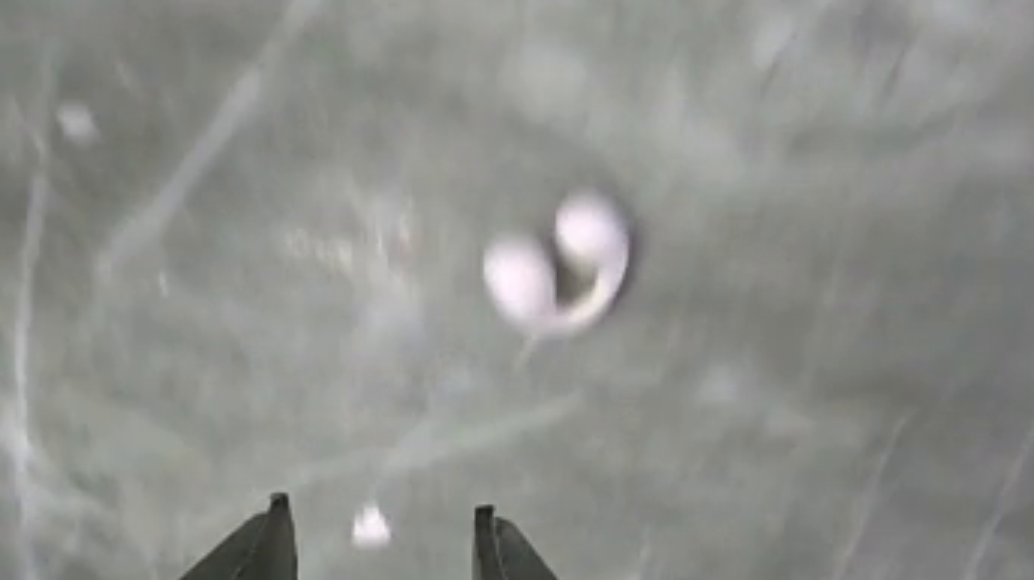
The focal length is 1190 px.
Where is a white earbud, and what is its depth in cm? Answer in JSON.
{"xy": [590, 226], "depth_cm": 22.0}
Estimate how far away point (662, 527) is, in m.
0.241
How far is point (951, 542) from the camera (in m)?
0.227
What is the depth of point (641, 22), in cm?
21.5
